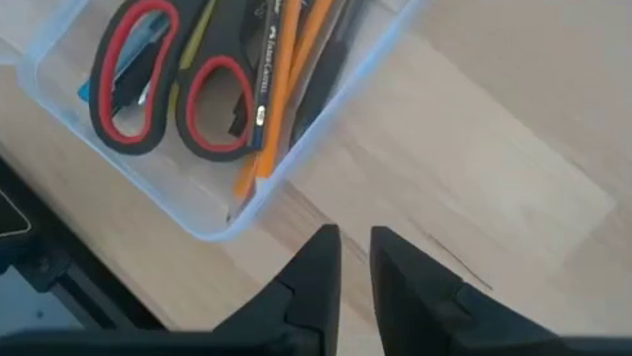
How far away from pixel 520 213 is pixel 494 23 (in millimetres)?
89

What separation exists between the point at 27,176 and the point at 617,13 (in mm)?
300

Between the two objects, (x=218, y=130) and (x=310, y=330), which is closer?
(x=310, y=330)

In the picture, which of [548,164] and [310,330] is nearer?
[310,330]

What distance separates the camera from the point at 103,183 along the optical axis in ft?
0.69

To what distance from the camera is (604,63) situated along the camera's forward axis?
0.19m

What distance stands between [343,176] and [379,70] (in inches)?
2.10

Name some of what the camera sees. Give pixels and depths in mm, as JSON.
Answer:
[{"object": "red-handled scissors", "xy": [148, 66], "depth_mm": 199}, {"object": "dark rail", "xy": [89, 289], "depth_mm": 204}]

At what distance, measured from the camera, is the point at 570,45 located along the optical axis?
18.9 centimetres

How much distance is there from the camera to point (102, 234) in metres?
0.21

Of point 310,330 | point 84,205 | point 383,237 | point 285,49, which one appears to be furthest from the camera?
point 84,205

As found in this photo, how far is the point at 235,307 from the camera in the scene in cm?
20.3

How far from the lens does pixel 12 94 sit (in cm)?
21.9

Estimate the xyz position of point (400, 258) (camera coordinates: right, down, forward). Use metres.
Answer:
(0.016, 0.016, 0.081)

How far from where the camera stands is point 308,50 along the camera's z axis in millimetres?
192

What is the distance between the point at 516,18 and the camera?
0.629 feet

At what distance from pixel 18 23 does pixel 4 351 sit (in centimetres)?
25.0

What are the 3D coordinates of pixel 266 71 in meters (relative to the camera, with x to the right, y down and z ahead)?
(-0.022, -0.047, 0.185)
